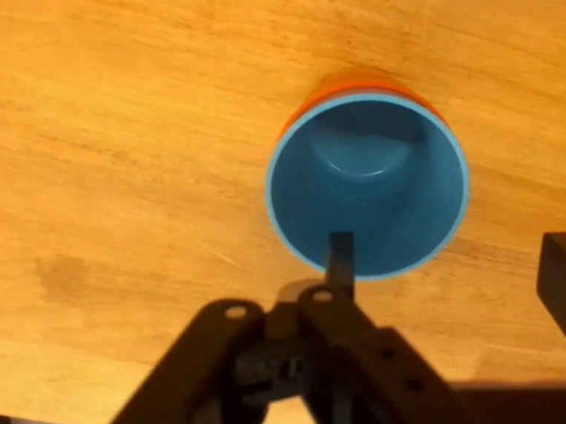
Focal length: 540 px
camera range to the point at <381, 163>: 29.7 centimetres
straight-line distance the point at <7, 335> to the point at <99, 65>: 20.5 centimetres
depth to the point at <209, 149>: 31.6 centimetres
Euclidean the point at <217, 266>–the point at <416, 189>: 14.5 centimetres
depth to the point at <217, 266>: 35.2 centimetres
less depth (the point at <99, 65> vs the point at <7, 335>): the point at <99, 65>
